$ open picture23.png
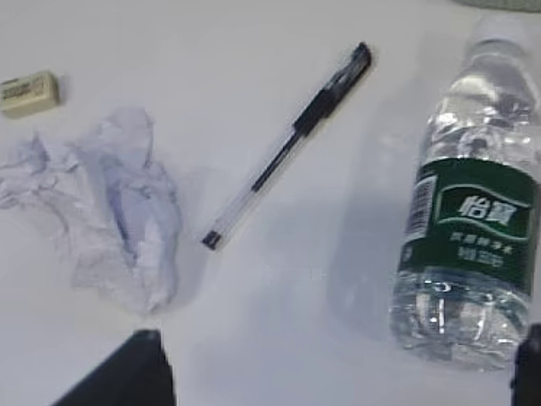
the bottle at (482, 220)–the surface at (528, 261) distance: 3 cm
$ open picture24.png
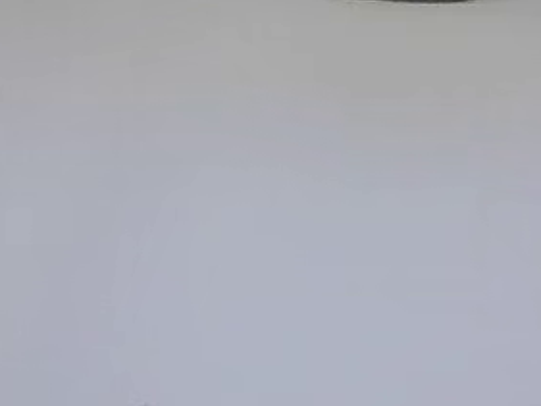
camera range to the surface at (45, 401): 40 cm
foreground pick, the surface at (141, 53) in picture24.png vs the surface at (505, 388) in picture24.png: The surface at (505, 388) in picture24.png
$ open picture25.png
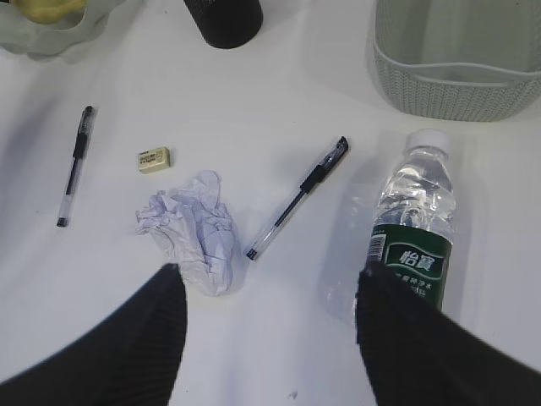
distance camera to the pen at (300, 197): 40 cm
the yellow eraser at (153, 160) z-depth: 45 cm
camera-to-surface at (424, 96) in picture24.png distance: 49 cm
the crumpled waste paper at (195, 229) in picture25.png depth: 36 cm
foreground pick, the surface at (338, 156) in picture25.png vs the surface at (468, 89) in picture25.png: The surface at (468, 89) in picture25.png
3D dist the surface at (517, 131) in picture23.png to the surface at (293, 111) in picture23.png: 14 cm
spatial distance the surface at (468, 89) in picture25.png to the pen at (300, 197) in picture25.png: 17 cm
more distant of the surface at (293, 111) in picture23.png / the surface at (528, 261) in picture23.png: The surface at (293, 111) in picture23.png
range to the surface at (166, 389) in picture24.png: 39 cm
